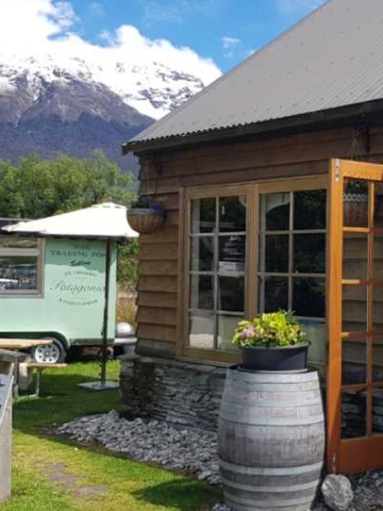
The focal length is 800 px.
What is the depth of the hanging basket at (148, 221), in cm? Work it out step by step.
Edge pixels: (126, 218), (164, 218)
Real span: about 37.4 cm
Span in the image = 164 - 126 = 38 px
Depth = focal length * real span / span in the image = 800 * 37.4 / 38 = 787.4 cm
